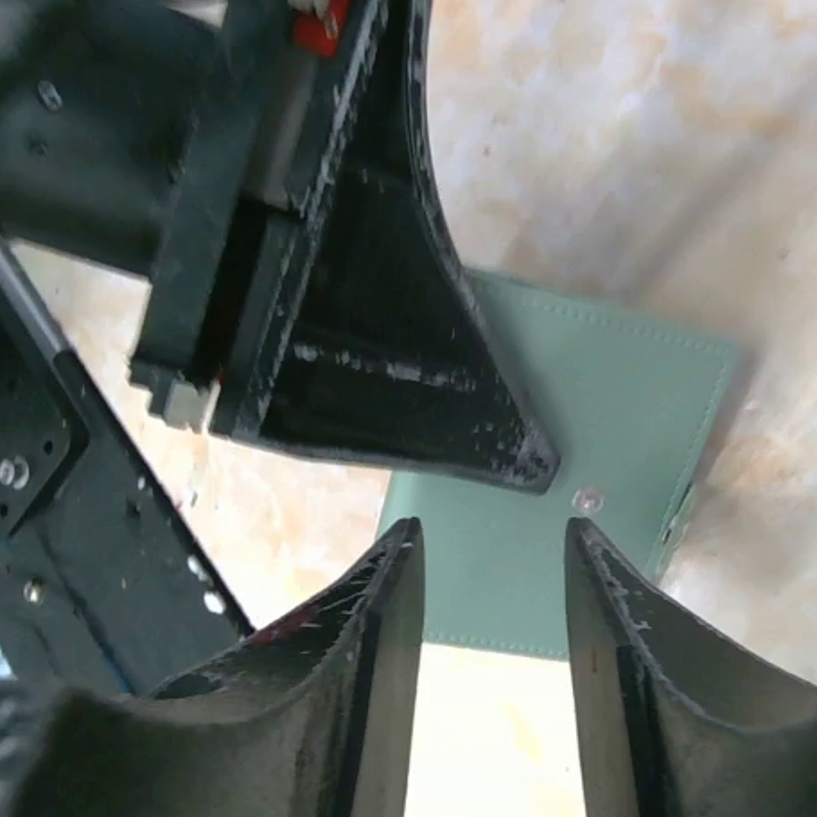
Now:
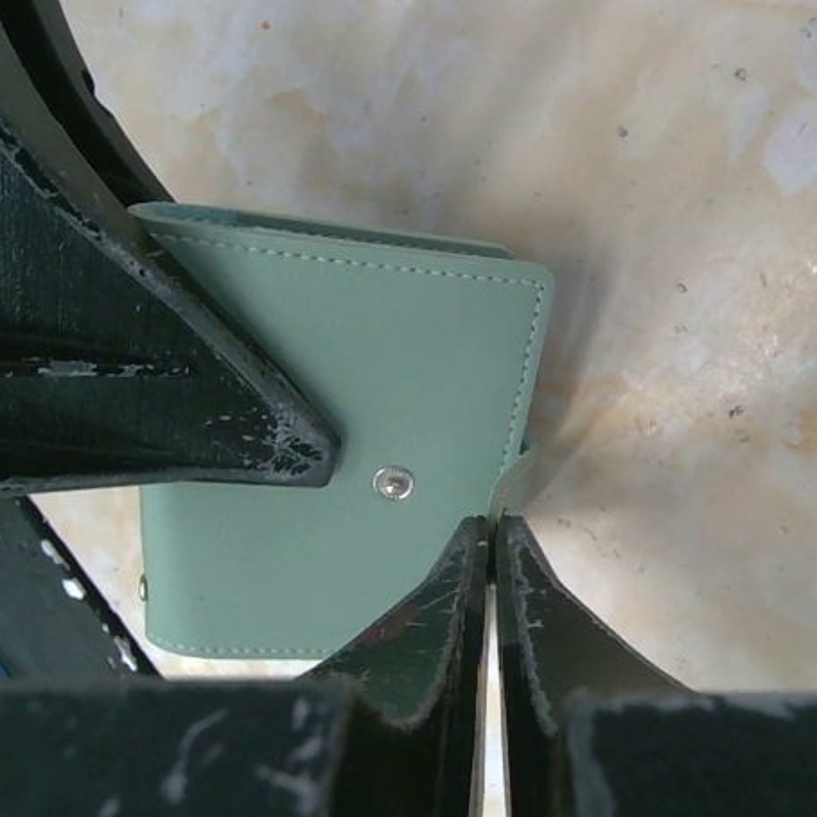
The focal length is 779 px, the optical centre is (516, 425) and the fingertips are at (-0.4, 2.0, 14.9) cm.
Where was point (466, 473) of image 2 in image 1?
[643, 498]
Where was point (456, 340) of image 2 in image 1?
[663, 390]
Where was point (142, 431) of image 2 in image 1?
[426, 431]
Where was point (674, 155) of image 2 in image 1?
out of view
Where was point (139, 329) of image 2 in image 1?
[455, 350]
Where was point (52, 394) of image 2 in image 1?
[374, 393]
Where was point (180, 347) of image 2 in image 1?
[475, 368]
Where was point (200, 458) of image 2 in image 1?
[461, 458]
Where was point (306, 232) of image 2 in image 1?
[559, 299]
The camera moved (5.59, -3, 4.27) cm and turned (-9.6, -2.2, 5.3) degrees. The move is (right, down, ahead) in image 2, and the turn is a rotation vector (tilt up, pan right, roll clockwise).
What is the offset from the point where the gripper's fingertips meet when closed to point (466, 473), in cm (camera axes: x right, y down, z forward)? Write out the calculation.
Same point in image 1: (643, 498)
Lens distortion: small
Without the rotation = (643, 498) rotated by (9.6, 2.2, -5.3) degrees = (674, 354)
Shift in x = 674 − 466 = 208 px
Pixels from centre = 674 − 516 = 158 px
Depth = (focal length × move right − pixels from centre × move ahead) ÷ shift = (779 × 5.59 − 158 × 4.27) ÷ 208 = (4354.61 − 674.66) ÷ 208 = 3679.95 ÷ 208 = 17.7 cm
Right of the camera = (x − centre x) × depth ÷ focal length = (466 − 516) × 17.7 ÷ 779 = -1.1 cm
Down from the camera = (y − centre y) × depth ÷ focal length = (473 − 425) × 17.7 ÷ 779 = 1.1 cm
From the fingertips = (right, down, depth) − fingertips = (-1.1, 1.1, 17.7) − (-0.4, 2.0, 14.9) = (-0.7, -0.9, 2.8) cm
Would the fingertips close on that exact spot? no
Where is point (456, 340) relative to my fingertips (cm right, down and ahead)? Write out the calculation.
Same point in image 1: (663, 390)
Lens distortion: small
Without the rotation = (663, 390) rotated by (9.6, 2.2, -5.3) degrees = (688, 241)
Shift in x = 688 − 456 = 232 px
Pixels from centre = 688 − 516 = 172 px
Depth = (focal length × move right − pixels from centre × move ahead) ÷ shift = (779 × 5.59 − 172 × 4.27) ÷ 232 = (4354.61 − 734.44) ÷ 232 = 3620.17 ÷ 232 = 15.6 cm
Right of the camera = (x − centre x) × depth ÷ focal length = (456 − 516) × 15.6 ÷ 779 = -1.2 cm
Down from the camera = (y − centre y) × depth ÷ focal length = (340 − 425) × 15.6 ÷ 779 = -1.7 cm
From the fingertips = (right, down, depth) − fingertips = (-1.2, -1.7, 15.6) − (-0.4, 2.0, 14.9) = (-0.8, -3.7, 0.7) cm
Would the fingertips close on that exact spot? no
